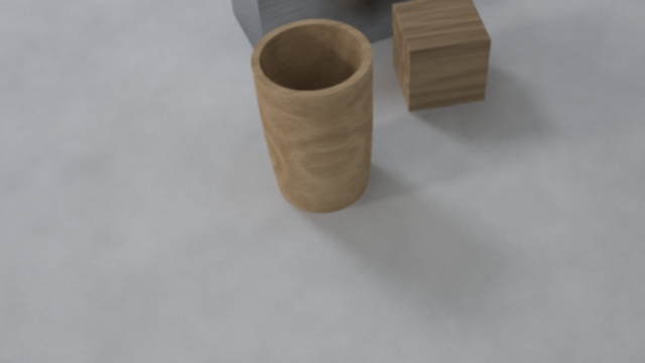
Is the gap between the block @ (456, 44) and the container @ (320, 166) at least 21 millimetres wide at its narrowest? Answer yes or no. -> yes
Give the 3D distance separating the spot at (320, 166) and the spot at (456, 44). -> about 95 millimetres
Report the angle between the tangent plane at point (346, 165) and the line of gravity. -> about 3 degrees
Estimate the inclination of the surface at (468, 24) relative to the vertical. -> about 90 degrees
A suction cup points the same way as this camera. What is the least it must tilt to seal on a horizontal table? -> about 42 degrees
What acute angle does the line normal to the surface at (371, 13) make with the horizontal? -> about 0 degrees
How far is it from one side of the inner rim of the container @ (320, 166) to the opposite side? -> about 42 millimetres
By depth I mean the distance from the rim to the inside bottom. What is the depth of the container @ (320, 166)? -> about 70 millimetres
